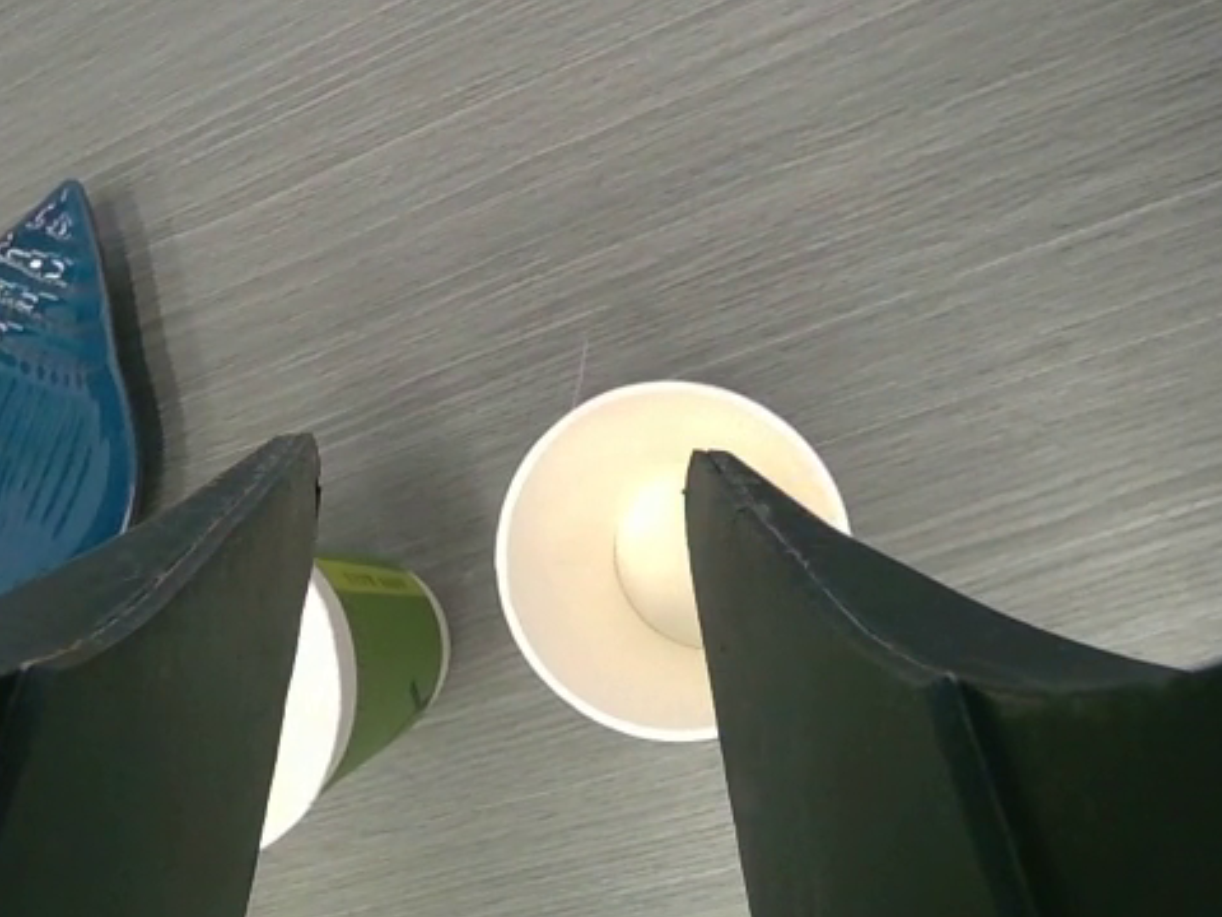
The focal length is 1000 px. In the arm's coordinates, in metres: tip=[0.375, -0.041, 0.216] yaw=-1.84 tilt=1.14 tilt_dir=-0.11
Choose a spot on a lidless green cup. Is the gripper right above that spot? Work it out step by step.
Lidless green cup: pixel (372, 645)
Spot straight below the gripper: (694, 544)
Gap right in the picture ≈ -0.077 m
Gap up in the picture ≈ -0.030 m
Picture right, in the arm's axes = (cos(yaw), sin(yaw)) = (cos(-1.84), sin(-1.84)) = (-0.266, -0.964)
Picture up, in the arm's axes = (-sin(yaw), cos(yaw)) = (0.964, -0.266)
Move = gap right * picture right + gap up * picture up = -0.077 * (-0.266, -0.964) + (-0.030) * (0.964, -0.266) = (-0.008, 0.082) m
Target = tip + move = (0.375, -0.041) + (-0.008, 0.082) = (0.367, 0.041) m
Length of the move = sqrt((-0.008)^2 + 0.082^2) = 0.082 m
Lined up (within 0.02 m)? 0.082 >= 0.02, so no
